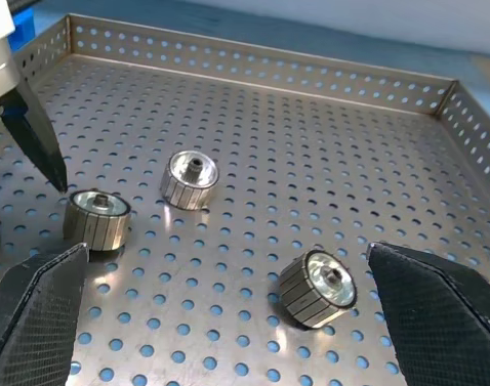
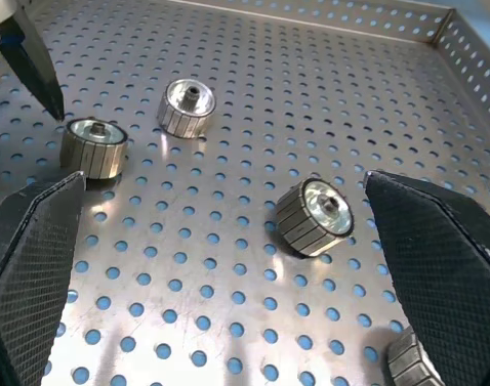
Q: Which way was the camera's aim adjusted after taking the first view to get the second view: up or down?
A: Down
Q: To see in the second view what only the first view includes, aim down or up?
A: Up
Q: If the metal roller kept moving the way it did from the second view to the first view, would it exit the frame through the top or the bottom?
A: The bottom
